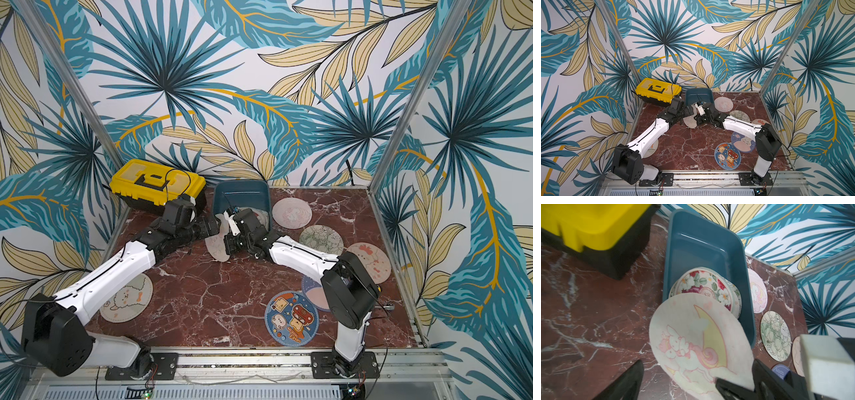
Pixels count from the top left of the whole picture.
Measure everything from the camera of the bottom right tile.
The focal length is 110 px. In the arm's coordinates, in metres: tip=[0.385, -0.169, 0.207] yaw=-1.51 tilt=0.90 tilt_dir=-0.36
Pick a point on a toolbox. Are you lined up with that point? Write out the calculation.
Toolbox: pixel (591, 226)
Spot straight below the gripper: (672, 354)
Error right in the picture ≈ -0.109 m
Error up in the picture ≈ 0.127 m
Picture right, in the arm's axes = (cos(yaw), sin(yaw)) = (cos(-1.51), sin(-1.51)) = (0.061, -0.998)
Picture up, in the arm's axes = (-sin(yaw), cos(yaw)) = (0.998, 0.061)
Move = error right × picture right + error up × picture up = -0.109 × (0.061, -0.998) + 0.127 × (0.998, 0.061) = (0.120, 0.117) m
Goal = tip + move = (0.385, -0.169) + (0.120, 0.117) = (0.505, -0.052) m
Length of the move = √(0.120² + 0.117²) = 0.168 m
Lined up (within 0.02 m)? 0.168 ≥ 0.02, so no
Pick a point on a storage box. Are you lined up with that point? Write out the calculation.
Storage box: pixel (702, 243)
Spot straight below the gripper: (672, 354)
Error right in the picture ≈ 0.105 m
Error up in the picture ≈ 0.320 m
Picture right, in the arm's axes = (cos(yaw), sin(yaw)) = (cos(-1.51), sin(-1.51)) = (0.061, -0.998)
Picture up, in the arm's axes = (-sin(yaw), cos(yaw)) = (0.998, 0.061)
Move = error right × picture right + error up × picture up = 0.105 × (0.061, -0.998) + 0.320 × (0.998, 0.061) = (0.326, -0.085) m
Goal = tip + move = (0.385, -0.169) + (0.326, -0.085) = (0.711, -0.254) m
Length of the move = √(0.326² + (-0.085)²) = 0.337 m
Lined up (within 0.02 m)? 0.337 ≥ 0.02, so no
